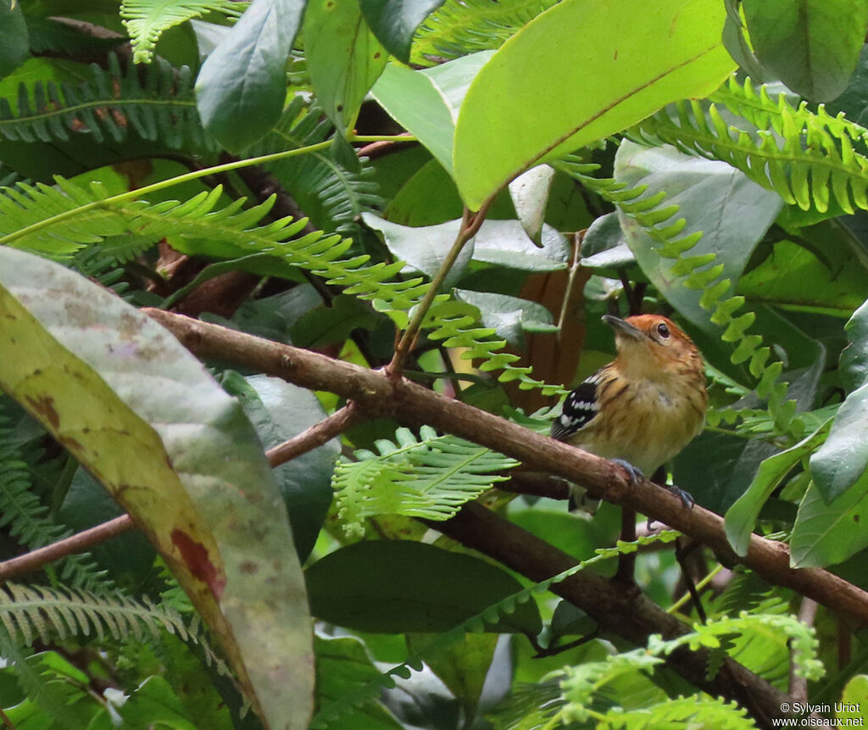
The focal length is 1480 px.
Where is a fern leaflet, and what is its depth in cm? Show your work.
Pixel: (414, 476)
Edge pixels: (335, 490), (514, 459)
Apparent span = sqrt((514 - 335)^2 + (490 - 459)^2) = 182 px
Actual span: about 7.1 cm
Distance = focal length * actual span / apparent span = 1480 * 7.1 / 182 = 57.7 cm
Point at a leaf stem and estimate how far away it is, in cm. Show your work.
Pixel: (435, 285)
Edge pixels: (390, 375), (492, 196)
Apparent span = sqrt((492 - 390)^2 + (375 - 196)^2) = 206 px
Actual span: about 7.0 cm
Distance = focal length * actual span / apparent span = 1480 * 7.0 / 206 = 50.3 cm
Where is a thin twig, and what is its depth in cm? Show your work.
Pixel: (315, 435)
Edge pixels: (268, 462), (358, 411)
Apparent span = sqrt((358 - 268)^2 + (462 - 411)^2) = 103 px
Actual span: about 3.6 cm
Distance = focal length * actual span / apparent span = 1480 * 3.6 / 103 = 51.7 cm
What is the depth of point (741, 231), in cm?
60.3
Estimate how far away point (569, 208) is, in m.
0.779
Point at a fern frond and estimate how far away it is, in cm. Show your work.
Pixel: (702, 281)
Edge pixels: (572, 158), (801, 429)
Apparent span = sqrt((801 - 572)^2 + (429 - 158)^2) = 355 px
Actual span: about 13.8 cm
Distance = focal length * actual span / apparent span = 1480 * 13.8 / 355 = 57.5 cm
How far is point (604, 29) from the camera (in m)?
0.469
